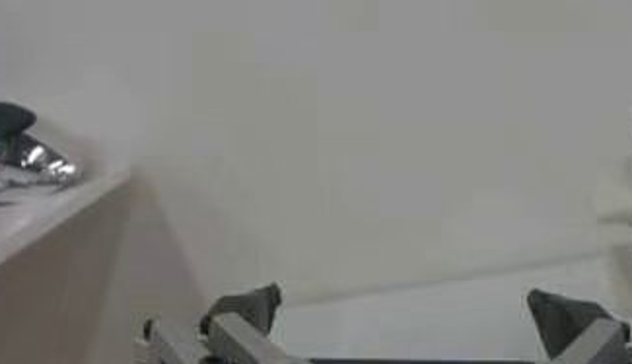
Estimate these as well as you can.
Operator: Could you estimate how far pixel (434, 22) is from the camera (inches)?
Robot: 26 inches or so.
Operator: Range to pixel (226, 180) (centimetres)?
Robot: Approximately 73 centimetres.
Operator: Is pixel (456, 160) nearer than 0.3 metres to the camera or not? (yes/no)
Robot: No.
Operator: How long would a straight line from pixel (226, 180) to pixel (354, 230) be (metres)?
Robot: Looks like 0.15 metres.
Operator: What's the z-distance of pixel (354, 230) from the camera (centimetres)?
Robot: I'd say 72 centimetres.
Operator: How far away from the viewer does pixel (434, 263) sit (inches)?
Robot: Roughly 28 inches from the viewpoint.
